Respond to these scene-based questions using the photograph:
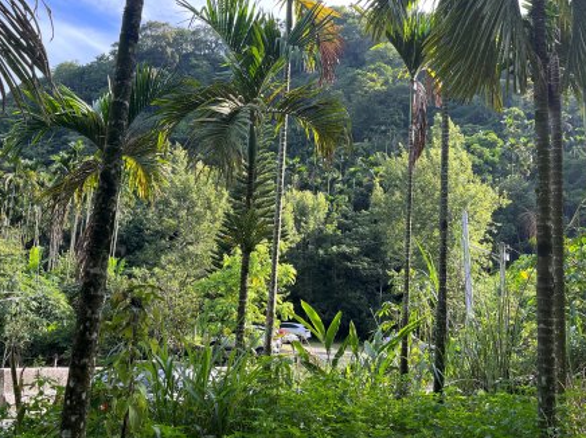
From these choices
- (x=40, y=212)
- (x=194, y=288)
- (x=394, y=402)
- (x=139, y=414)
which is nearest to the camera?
(x=139, y=414)

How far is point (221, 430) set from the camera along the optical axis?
11.3ft

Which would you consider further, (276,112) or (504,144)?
(504,144)

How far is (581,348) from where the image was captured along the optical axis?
630 cm

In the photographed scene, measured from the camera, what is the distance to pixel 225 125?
612 centimetres

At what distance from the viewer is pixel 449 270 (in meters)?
10.5

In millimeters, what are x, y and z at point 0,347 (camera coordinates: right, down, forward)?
(-10573, 4646, 20187)

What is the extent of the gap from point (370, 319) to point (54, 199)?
24983 mm

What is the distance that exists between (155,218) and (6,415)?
2525 centimetres

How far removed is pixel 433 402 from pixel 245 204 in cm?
304

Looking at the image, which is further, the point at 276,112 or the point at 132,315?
the point at 276,112

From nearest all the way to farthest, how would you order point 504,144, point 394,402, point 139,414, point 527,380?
point 139,414 < point 394,402 < point 527,380 < point 504,144

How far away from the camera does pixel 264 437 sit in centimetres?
289

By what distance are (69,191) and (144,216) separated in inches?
942

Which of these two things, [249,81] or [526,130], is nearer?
[249,81]

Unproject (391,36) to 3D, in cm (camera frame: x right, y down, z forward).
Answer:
(133, -247, 789)

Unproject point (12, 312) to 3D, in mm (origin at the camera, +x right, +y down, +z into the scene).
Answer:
(-9186, 3065, 18314)

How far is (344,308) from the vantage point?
3397cm

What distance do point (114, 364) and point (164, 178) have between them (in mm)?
5467

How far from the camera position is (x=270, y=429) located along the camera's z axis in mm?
3057

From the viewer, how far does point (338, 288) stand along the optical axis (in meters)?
34.0

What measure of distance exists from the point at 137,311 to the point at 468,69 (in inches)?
119

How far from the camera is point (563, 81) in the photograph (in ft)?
17.1
